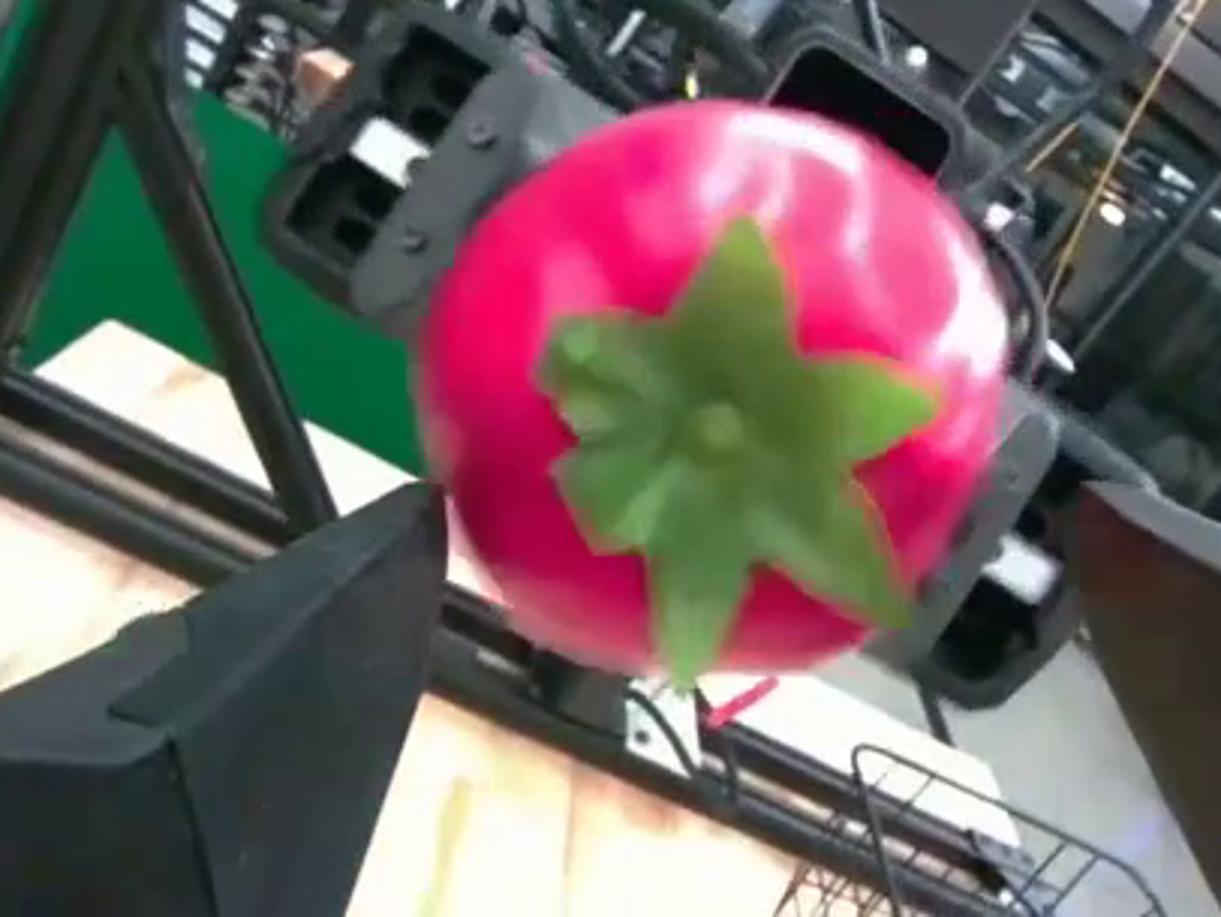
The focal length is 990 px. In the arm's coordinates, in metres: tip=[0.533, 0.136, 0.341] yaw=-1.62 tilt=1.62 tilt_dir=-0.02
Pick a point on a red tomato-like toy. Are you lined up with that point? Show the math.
Red tomato-like toy: pixel (711, 359)
Where the gripper would land if it went straight down: (785, 536)
Offset right in the picture ~ -0.020 m
Offset up in the picture ~ -0.007 m, ignoring height (the point only appears above the landing spot because of the viewpoint)
Picture right, in the arm's axes = (cos(yaw), sin(yaw)) = (cos(-1.62), sin(-1.62)) = (-0.049, -0.999)
Picture up, in the arm's axes = (-sin(yaw), cos(yaw)) = (0.999, -0.049)
Move = offset right * picture right + offset up * picture up = -0.020 * (-0.049, -0.999) + (-0.007) * (0.999, -0.049) = (-0.006, 0.020) m
Target = tip + move = (0.533, 0.136) + (-0.006, 0.020) = (0.527, 0.156) m
Length of the move = sqrt((-0.006)**2 + 0.020**2) = 0.021 m
Lined up (within 0.02 m)? 0.021 >= 0.02, so no
